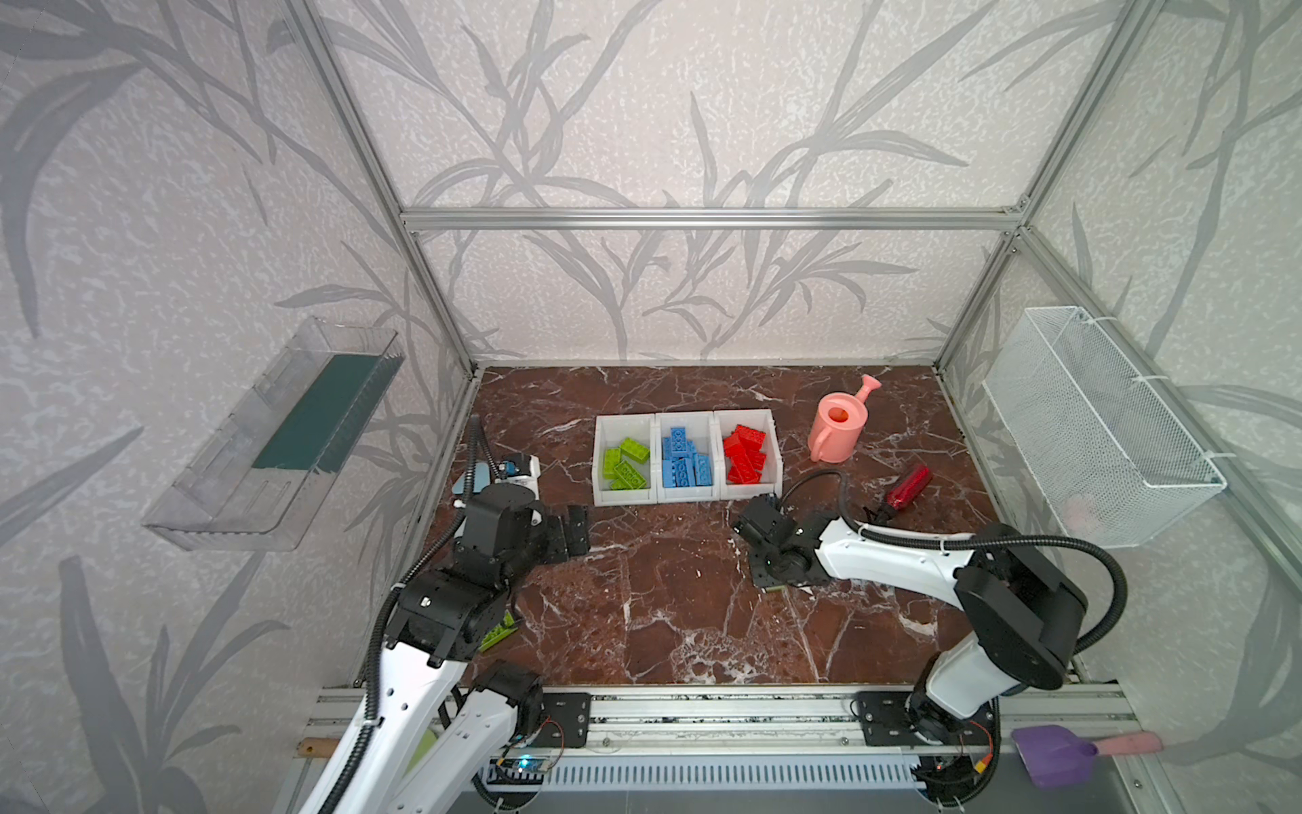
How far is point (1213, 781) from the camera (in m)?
0.645
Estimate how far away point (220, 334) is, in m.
0.614
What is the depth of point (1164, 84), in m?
0.705
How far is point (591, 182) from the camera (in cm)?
92.8
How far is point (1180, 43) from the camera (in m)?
0.681
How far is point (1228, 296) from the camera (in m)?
0.628
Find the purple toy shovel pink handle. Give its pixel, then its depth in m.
(1054, 756), 0.715 m
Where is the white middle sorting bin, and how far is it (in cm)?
(696, 426), 106.3 cm
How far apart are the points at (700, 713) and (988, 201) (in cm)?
104.5
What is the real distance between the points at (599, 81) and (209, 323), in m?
0.641
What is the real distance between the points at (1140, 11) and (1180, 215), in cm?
30.0
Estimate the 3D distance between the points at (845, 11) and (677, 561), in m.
0.917
